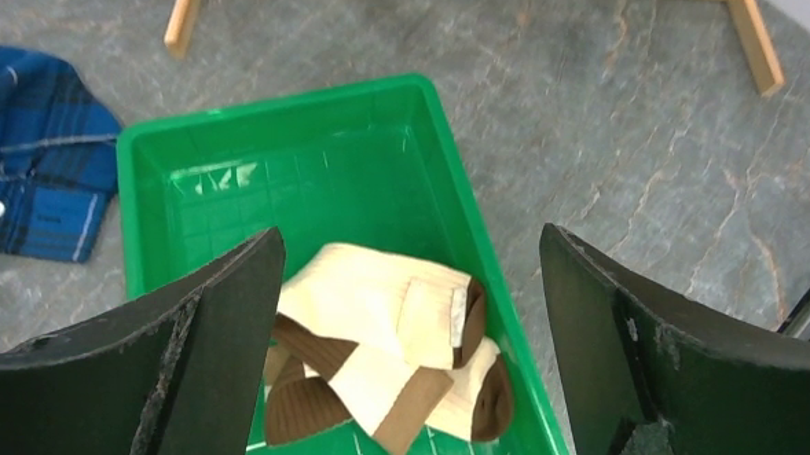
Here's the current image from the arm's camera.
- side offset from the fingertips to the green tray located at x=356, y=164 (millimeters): left: 51
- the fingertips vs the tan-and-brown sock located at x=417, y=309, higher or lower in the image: higher
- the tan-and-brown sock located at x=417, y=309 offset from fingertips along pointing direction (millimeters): 92
